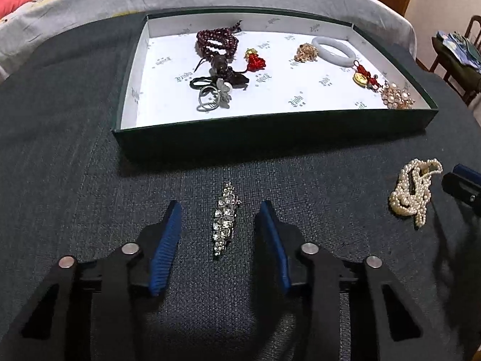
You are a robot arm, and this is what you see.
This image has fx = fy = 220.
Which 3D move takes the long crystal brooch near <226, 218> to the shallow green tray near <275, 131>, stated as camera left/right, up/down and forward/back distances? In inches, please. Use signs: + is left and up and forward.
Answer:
-1.2, 2.0, 0.8
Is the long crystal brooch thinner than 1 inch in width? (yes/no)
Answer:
yes
